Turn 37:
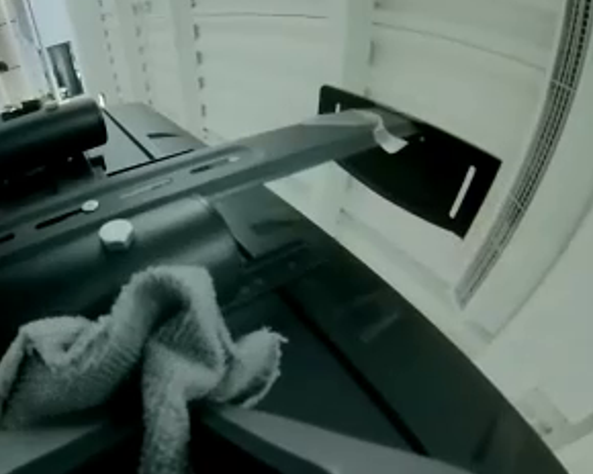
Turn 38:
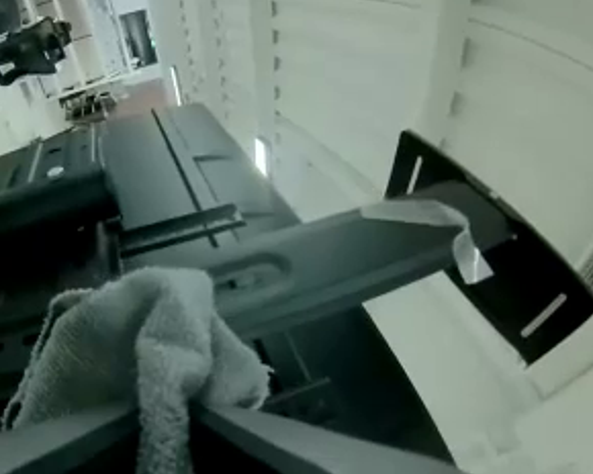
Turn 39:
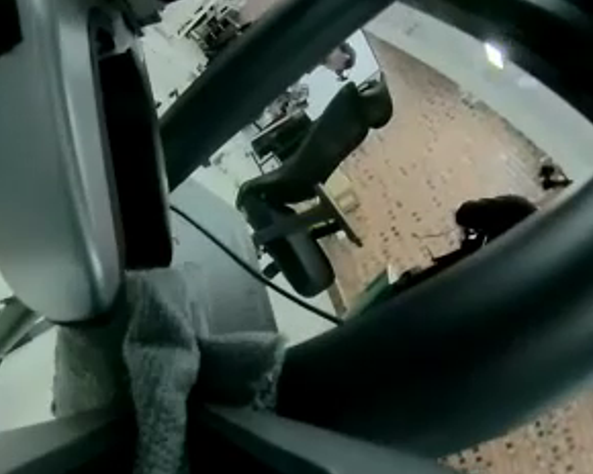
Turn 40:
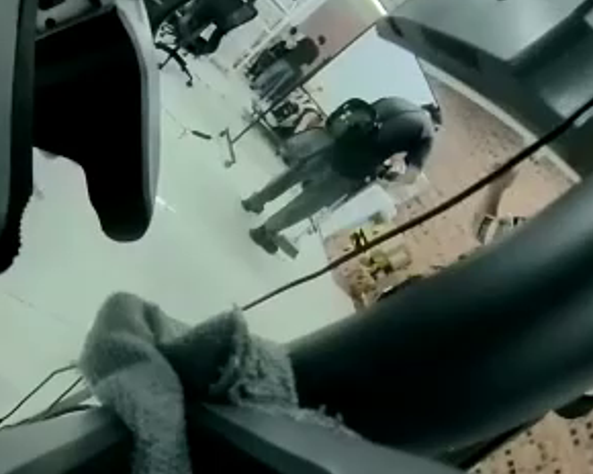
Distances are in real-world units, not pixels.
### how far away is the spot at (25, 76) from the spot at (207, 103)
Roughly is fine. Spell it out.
three hundred thirty-eight centimetres

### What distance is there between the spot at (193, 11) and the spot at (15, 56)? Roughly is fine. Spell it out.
three hundred seventeen centimetres

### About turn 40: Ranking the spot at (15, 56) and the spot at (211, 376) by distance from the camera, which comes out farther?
the spot at (211, 376)

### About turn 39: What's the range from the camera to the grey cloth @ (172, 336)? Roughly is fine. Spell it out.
ten centimetres

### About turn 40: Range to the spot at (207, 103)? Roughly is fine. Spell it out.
three hundred three centimetres

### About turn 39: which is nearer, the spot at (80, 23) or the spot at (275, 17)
the spot at (80, 23)

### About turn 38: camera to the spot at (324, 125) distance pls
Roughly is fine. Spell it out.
two hundred forty-two centimetres

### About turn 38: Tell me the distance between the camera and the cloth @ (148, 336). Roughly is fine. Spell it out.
nine centimetres

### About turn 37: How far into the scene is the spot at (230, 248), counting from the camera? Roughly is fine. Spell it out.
twelve centimetres

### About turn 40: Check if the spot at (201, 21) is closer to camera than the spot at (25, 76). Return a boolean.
false

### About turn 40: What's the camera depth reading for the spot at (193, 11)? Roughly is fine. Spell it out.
two hundred thirty-seven centimetres

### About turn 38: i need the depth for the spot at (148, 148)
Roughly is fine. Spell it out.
forty-eight centimetres

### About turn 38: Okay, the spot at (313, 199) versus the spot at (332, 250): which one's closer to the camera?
the spot at (332, 250)

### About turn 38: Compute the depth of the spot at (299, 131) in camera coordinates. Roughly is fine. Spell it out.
two hundred seventy-five centimetres

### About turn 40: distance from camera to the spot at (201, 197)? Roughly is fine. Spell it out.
one hundred eighty-nine centimetres

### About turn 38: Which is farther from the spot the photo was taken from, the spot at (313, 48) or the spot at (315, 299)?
the spot at (313, 48)

